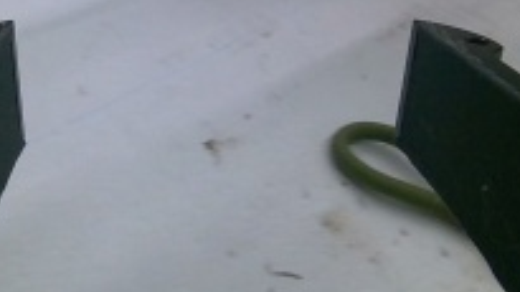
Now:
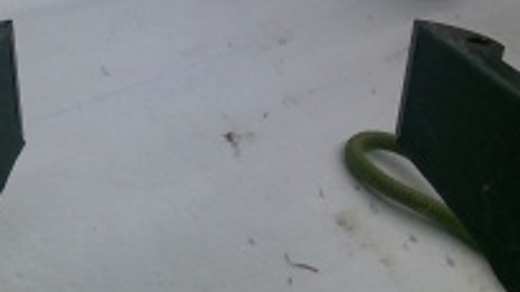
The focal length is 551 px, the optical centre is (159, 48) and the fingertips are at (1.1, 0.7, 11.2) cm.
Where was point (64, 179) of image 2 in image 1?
[42, 207]
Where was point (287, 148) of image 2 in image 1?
[271, 149]
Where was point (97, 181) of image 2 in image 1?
[75, 206]
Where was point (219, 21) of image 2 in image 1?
[200, 21]
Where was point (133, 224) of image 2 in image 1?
[110, 248]
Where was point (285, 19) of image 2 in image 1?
[270, 9]
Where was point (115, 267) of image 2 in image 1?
out of view
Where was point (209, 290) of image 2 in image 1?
out of view
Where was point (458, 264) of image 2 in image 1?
[453, 255]
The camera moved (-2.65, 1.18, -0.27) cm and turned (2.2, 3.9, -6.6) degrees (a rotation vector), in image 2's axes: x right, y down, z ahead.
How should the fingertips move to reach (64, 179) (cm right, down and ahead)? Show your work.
Same point in image 1: (42, 207)
Lens distortion: small
Corrected for the turn = (42, 207) rotated by (-2.2, -3.9, 6.6) degrees = (-19, 216)
Shift in x = -19 - 64 = -83 px
Pixels from centre = -19 - 159 = -178 px
Depth = (focal length * move right - pixels from centre * move ahead) / shift = (551 * (-2.65) - (-178) * (-0.27)) / (-83) = (-1460.15 - 48.06) / (-83) = -1508.21 / (-83) = 18.2 cm
Right of the camera = (x - centre x) * depth / focal length = (64 - 159) * 18.2 / 551 = -3.1 cm
Down from the camera = (y - centre y) * depth / focal length = (179 - 48) * 18.2 / 551 = 4.3 cm
Offset = (right, down, depth) - fingertips = (-3.1, 4.3, 18.2) - (1.1, 0.7, 11.2) = (-4.2, 3.6, 7.0) cm
Between the fingers? no
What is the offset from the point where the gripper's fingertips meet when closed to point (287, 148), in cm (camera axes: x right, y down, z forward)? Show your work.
Same point in image 1: (271, 149)
Lens distortion: small
Corrected for the turn = (271, 149) rotated by (-2.2, -3.9, 6.6) degrees = (220, 180)
Shift in x = 220 - 287 = -67 px
Pixels from centre = 220 - 159 = 61 px
Depth = (focal length * move right - pixels from centre * move ahead) / shift = (551 * (-2.65) - 61 * (-0.27)) / (-67) = (-1460.15 - (-16.47)) / (-67) = -1443.68 / (-67) = 21.5 cm
Right of the camera = (x - centre x) * depth / focal length = (287 - 159) * 21.5 / 551 = 5.0 cm
Down from the camera = (y - centre y) * depth / focal length = (148 - 48) * 21.5 / 551 = 3.9 cm
Offset = (right, down, depth) - fingertips = (5.0, 3.9, 21.5) - (1.1, 0.7, 11.2) = (3.9, 3.2, 10.3) cm
Between the fingers? no
